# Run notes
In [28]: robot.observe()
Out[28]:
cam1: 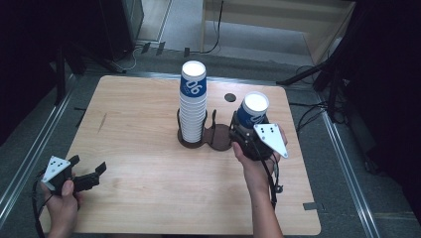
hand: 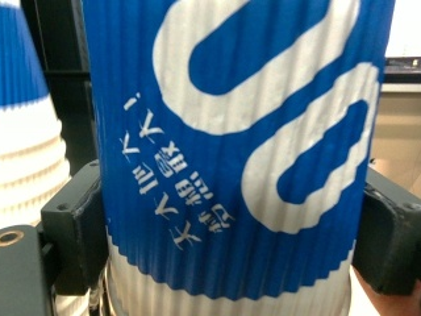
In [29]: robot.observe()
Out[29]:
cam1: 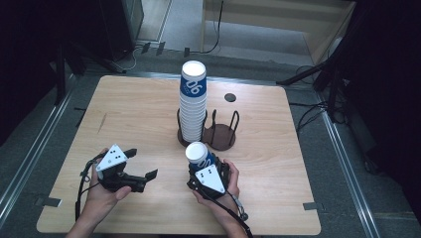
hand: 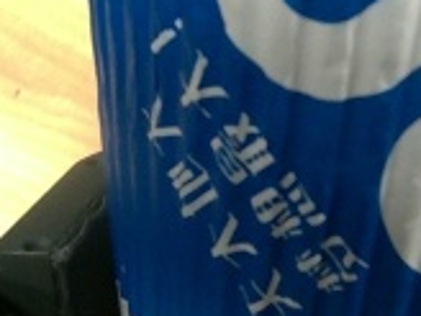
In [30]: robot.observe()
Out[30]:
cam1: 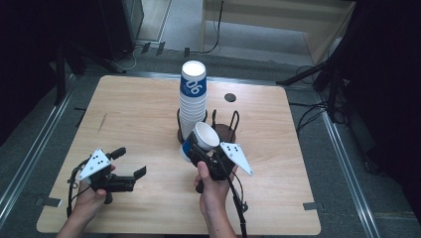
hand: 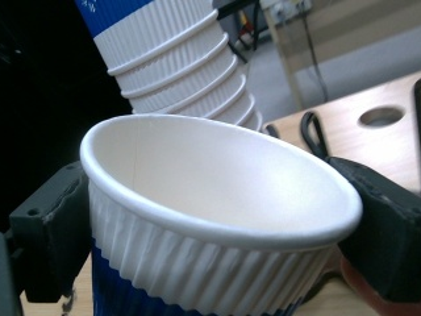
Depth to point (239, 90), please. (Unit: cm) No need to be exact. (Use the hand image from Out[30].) ~18cm.
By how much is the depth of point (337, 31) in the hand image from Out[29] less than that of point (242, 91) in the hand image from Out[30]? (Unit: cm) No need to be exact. 15cm.
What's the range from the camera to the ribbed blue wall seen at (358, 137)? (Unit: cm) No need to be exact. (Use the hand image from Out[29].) ~4cm.
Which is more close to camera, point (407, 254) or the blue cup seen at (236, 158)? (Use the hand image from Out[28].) The blue cup seen at (236, 158).
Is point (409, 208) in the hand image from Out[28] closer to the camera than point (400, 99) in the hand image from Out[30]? Yes.
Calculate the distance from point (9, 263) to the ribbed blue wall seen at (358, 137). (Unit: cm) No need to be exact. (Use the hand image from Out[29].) ~5cm.
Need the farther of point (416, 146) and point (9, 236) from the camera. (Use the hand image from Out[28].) Point (416, 146).
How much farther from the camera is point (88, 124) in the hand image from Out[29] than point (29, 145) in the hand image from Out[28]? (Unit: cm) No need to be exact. 6cm.
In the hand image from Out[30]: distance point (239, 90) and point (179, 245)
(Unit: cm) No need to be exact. ~14cm.
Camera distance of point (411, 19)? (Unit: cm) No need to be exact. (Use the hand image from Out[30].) ~129cm.
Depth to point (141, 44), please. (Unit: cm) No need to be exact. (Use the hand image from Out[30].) ~15cm.
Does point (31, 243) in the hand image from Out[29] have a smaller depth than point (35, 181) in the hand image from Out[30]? Yes.
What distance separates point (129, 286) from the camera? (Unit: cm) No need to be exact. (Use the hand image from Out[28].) ~7cm.
